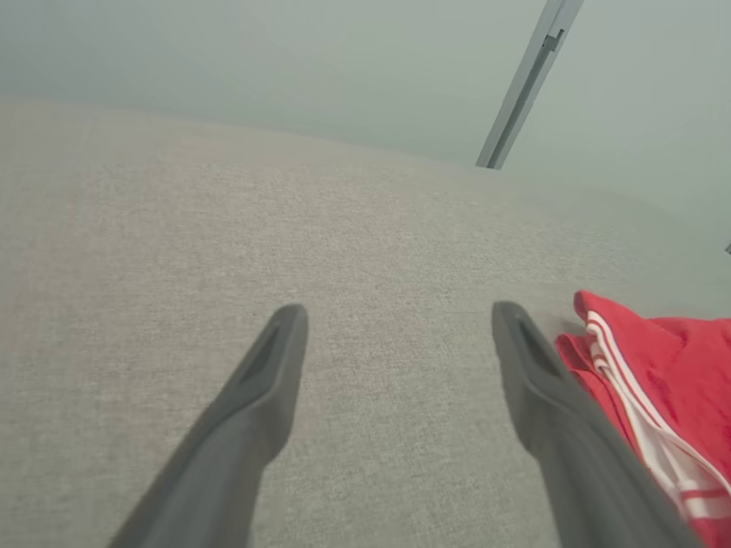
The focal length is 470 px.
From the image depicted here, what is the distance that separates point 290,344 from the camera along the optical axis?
0.306 ft

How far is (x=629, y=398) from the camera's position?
0.758 feet

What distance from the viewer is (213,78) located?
640 millimetres

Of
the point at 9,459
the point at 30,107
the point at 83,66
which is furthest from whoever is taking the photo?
the point at 83,66

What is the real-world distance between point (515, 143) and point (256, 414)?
0.89m

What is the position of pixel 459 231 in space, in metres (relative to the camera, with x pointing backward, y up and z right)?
(-0.347, 0.031, 0.070)

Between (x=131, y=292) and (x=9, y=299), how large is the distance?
44 mm

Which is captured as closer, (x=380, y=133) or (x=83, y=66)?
(x=83, y=66)

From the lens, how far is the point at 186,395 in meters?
0.19

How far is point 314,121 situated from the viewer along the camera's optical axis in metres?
0.72

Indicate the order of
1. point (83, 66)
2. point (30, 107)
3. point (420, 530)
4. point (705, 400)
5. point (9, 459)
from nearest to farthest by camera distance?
point (9, 459)
point (420, 530)
point (705, 400)
point (30, 107)
point (83, 66)

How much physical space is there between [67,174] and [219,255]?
0.350ft

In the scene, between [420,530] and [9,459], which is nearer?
[9,459]

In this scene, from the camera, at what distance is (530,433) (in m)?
0.08

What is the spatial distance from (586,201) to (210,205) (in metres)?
0.43

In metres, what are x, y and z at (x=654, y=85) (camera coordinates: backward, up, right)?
(-0.853, 0.369, 0.562)

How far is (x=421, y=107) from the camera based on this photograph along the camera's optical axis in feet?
2.50

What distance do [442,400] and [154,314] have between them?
0.13 m

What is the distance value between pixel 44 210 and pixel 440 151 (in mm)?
681

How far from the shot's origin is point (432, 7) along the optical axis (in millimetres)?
658

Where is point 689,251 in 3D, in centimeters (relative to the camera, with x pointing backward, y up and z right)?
(-50.3, 2.4, 36.7)

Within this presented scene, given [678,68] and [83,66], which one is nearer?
[83,66]

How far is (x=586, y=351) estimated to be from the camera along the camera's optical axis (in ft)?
0.85
